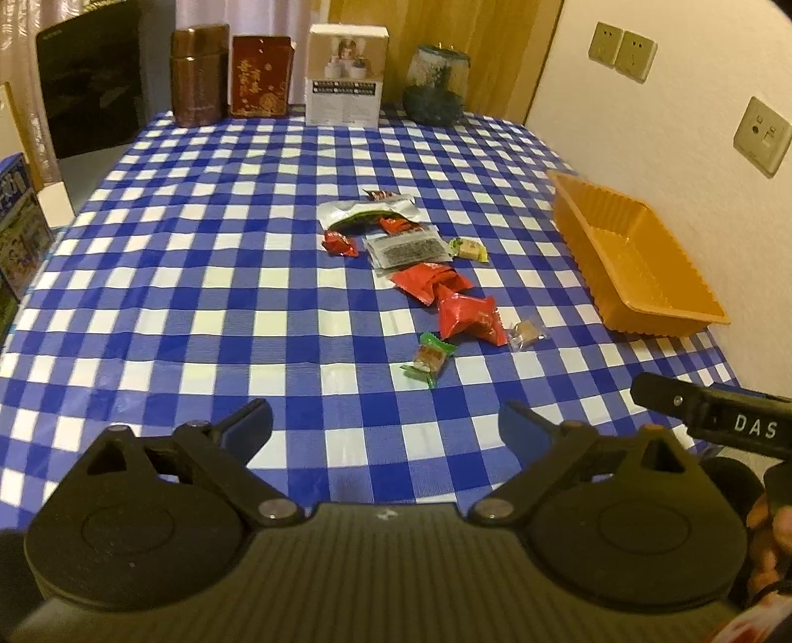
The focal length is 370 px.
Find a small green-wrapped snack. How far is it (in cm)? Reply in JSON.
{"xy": [433, 351], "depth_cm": 29.0}
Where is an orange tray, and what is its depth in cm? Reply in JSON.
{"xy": [644, 284], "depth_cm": 43.2}
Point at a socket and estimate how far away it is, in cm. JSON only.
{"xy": [636, 52], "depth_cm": 41.8}
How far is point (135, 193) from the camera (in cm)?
39.9
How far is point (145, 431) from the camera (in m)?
0.215
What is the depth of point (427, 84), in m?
0.605
